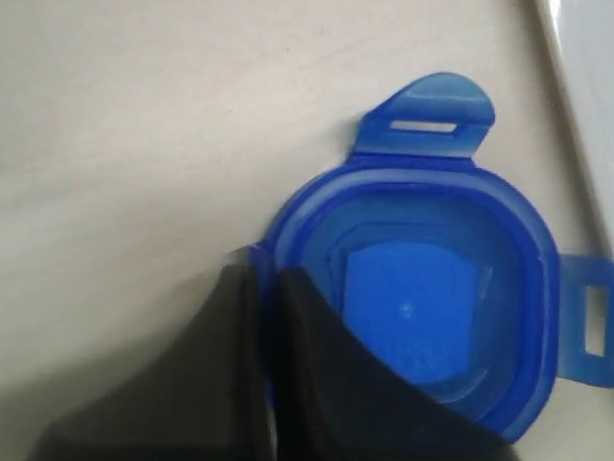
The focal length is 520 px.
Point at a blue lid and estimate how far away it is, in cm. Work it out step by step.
Position in the image: (433, 258)
Endpoints: (351, 153), (555, 335)
Span in pixels = √((555 - 351)² + (335 - 153)²) = 273 px
Real span ≈ 7.4 cm
Depth = focal length · real span / span in pixels = 520 · 7.4 / 273 = 14.1 cm
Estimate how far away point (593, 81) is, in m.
0.150
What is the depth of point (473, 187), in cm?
13.9
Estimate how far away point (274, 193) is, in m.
0.135
